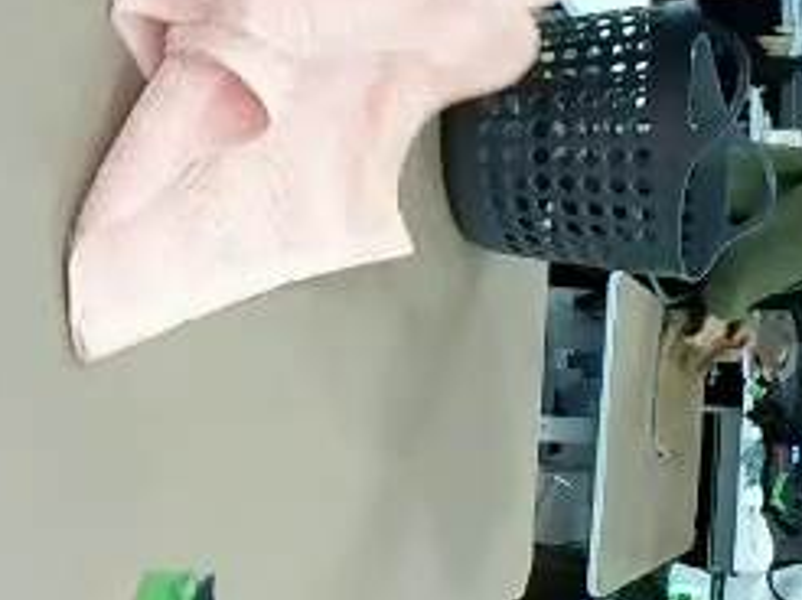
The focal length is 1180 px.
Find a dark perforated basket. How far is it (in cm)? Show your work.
Position in the image: (594, 161)
Edge pixels: (591, 16), (617, 269)
Size in pixels = √((617 - 591)² + (269 - 16)²) = 254 px
Physical size ≈ 20.4 cm
Distance = focal length × physical size / size in pixels = 1180 × 20.4 / 254 = 94.8 cm
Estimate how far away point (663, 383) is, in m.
2.57
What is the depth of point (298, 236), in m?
0.63
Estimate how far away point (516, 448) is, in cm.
116.1
